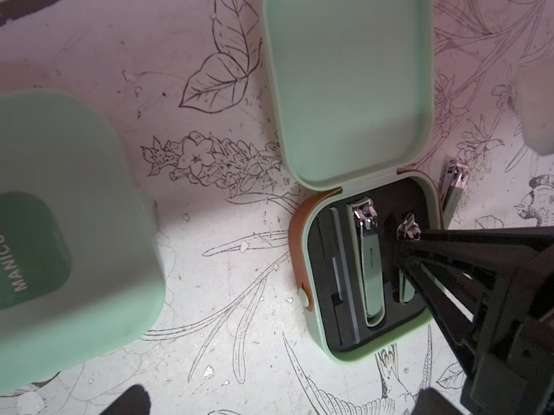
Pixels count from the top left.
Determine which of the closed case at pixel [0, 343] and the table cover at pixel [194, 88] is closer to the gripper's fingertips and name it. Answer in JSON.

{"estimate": "closed case"}

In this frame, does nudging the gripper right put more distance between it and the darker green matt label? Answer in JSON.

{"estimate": true}

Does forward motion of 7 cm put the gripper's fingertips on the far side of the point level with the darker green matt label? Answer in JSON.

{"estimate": true}

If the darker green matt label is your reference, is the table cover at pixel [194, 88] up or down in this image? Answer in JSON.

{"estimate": "up"}

